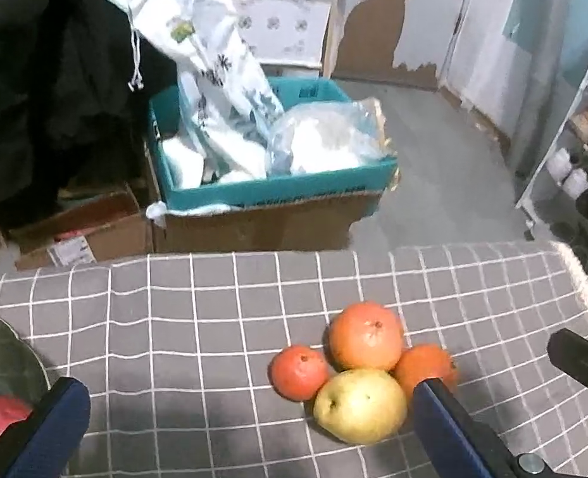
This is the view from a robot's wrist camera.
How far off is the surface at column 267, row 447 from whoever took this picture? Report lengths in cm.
27.0 cm
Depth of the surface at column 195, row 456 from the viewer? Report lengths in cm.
24.6 cm
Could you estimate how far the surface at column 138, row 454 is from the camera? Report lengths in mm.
231 mm
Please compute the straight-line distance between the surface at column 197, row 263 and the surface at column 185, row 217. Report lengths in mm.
163 mm
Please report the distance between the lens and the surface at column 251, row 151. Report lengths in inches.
22.0 in
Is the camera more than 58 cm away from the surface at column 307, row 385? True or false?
false
